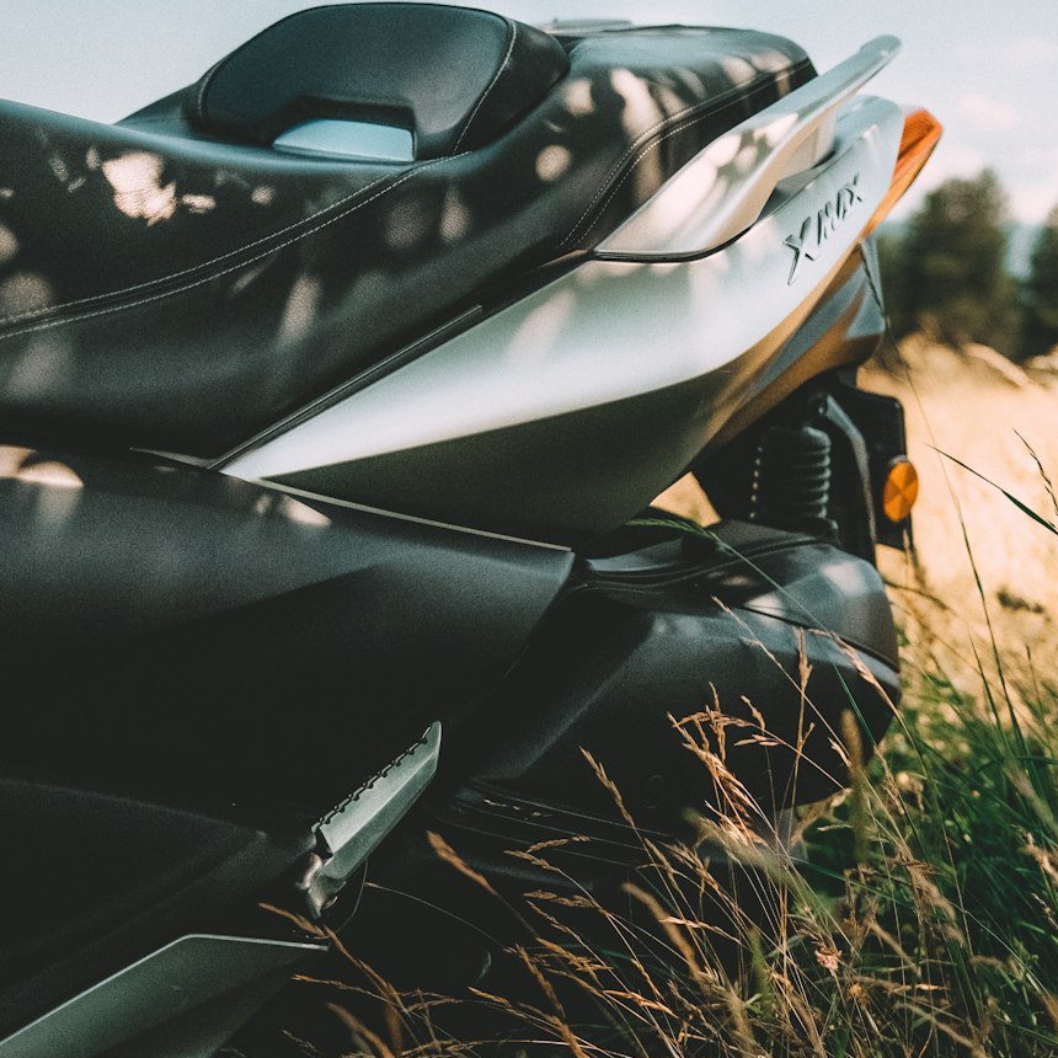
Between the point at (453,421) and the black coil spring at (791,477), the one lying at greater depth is the black coil spring at (791,477).
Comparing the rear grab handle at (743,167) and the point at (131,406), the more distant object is the rear grab handle at (743,167).
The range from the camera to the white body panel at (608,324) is one hundred thirty-two centimetres.
